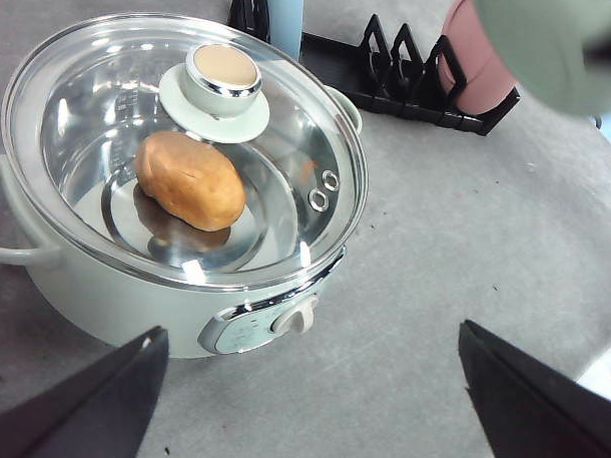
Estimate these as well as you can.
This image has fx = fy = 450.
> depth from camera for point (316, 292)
32.8 centimetres
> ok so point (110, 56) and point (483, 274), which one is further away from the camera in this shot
point (483, 274)
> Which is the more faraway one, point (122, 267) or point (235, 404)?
point (235, 404)
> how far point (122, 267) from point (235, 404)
17.0 centimetres
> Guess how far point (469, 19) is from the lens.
62.7 centimetres
